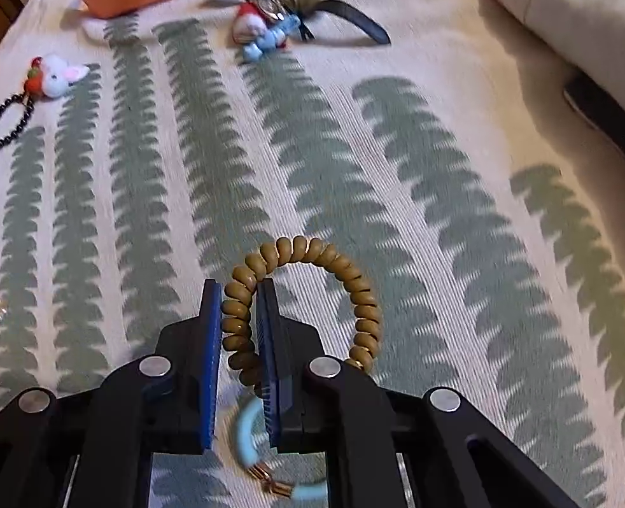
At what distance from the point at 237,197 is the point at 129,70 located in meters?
0.216

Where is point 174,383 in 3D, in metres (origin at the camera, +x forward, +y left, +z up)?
(0.074, 0.027, -0.027)

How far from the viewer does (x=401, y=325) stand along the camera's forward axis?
194 mm

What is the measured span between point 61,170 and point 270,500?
294 millimetres

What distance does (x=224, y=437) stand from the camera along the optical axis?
7.38 inches

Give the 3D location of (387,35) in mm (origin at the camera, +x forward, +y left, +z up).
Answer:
(274, -66, 167)

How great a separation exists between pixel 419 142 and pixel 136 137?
0.691 ft

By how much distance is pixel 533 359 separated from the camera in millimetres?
177

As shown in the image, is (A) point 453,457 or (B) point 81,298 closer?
(A) point 453,457

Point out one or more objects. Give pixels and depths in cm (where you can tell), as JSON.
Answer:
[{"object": "tan bead bracelet", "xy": [349, 288]}, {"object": "watch", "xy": [275, 4], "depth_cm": 29.1}, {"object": "teal hair tie", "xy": [248, 428]}]

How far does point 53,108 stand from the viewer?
1.028 feet

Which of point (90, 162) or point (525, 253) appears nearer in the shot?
point (525, 253)

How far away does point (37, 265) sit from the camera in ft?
0.816

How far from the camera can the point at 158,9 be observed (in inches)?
13.84

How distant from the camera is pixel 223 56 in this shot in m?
0.292

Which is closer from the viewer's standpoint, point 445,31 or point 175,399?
point 175,399

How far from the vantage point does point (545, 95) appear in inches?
9.68

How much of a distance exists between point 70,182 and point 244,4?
21.7 cm
